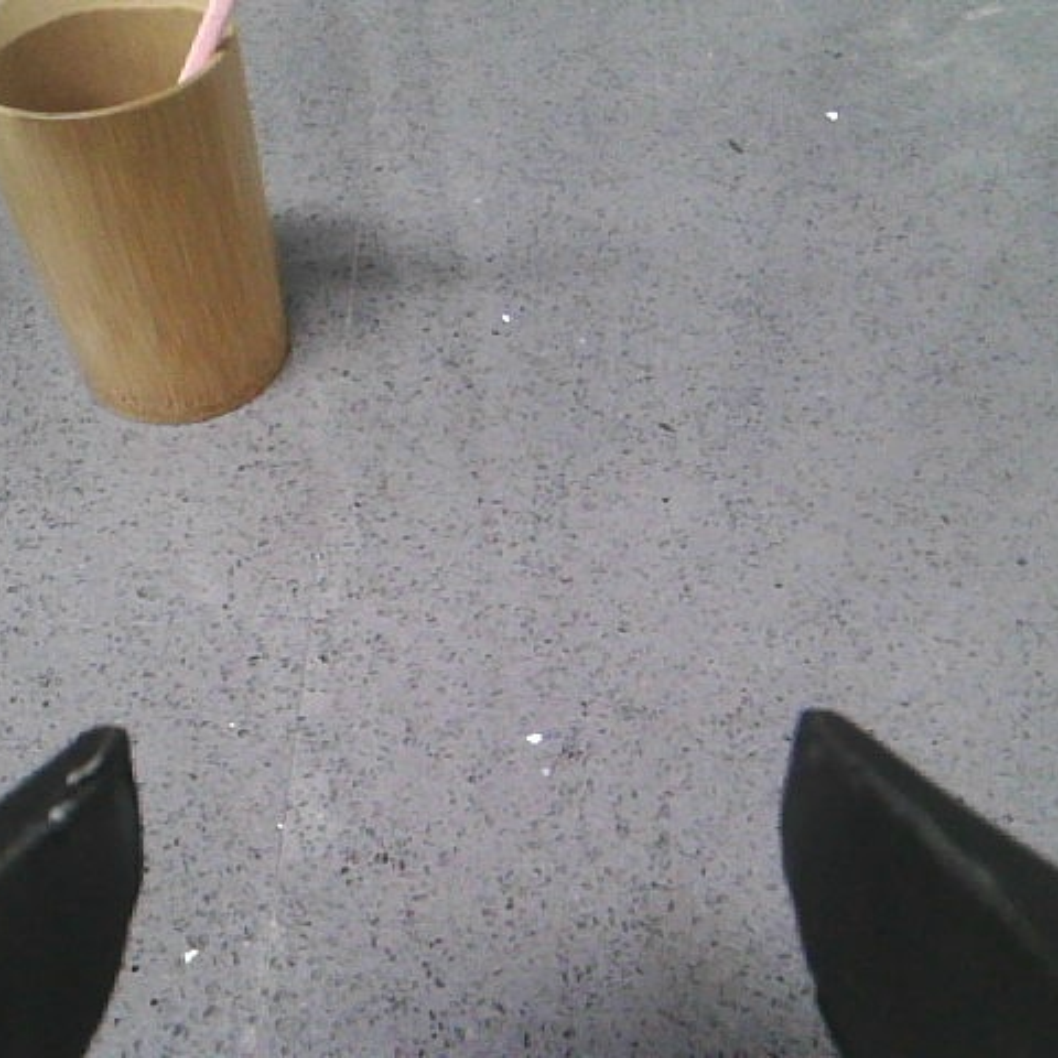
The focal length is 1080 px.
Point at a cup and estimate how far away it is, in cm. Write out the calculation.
Position in the image: (126, 170)
Edge pixels: (16, 224), (261, 180)
Apparent size = √((261 − 16)² + (224 − 180)²) = 249 px
Physical size ≈ 7.5 cm
Distance = focal length × physical size ÷ apparent size = 1080 × 7.5 ÷ 249 = 32.5 cm
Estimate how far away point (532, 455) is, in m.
0.393
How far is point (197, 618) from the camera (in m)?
0.352
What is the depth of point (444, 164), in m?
0.495
